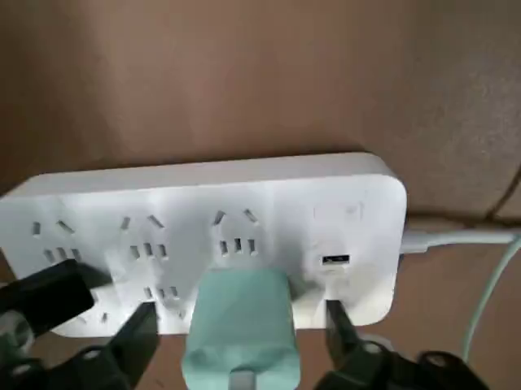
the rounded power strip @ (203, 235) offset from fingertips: 0.7 in to the left, 1.5 in up, 0.5 in back
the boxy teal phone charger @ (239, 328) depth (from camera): 4.6 in
